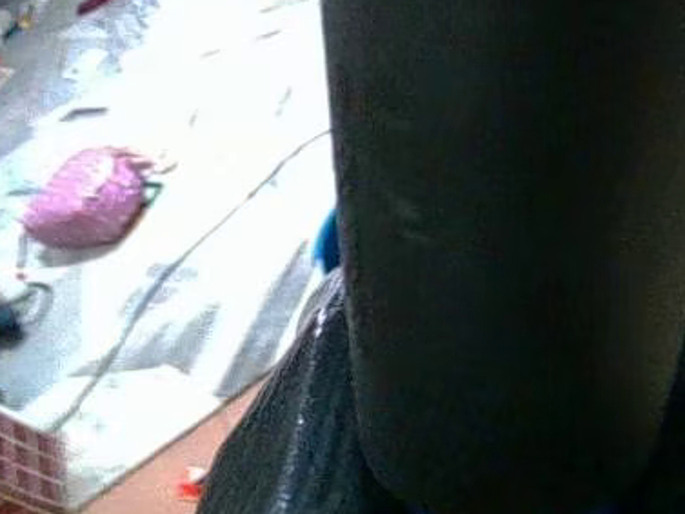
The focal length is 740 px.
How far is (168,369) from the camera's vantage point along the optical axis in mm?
1368

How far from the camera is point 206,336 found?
1.364 meters

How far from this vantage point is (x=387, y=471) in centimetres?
6.2

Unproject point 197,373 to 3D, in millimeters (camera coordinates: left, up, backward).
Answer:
(250, -201, -1324)

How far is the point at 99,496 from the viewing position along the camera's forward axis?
1.277 metres

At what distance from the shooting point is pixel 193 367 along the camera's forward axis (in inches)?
52.70

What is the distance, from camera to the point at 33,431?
53.48 inches

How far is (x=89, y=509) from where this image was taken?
127.3cm

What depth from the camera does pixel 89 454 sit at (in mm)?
1347

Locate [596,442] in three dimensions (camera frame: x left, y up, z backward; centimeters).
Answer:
(-2.0, -1.4, -5.6)

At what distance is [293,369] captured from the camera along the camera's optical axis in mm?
69

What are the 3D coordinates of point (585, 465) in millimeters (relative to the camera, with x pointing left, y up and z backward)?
(-19, -16, -57)
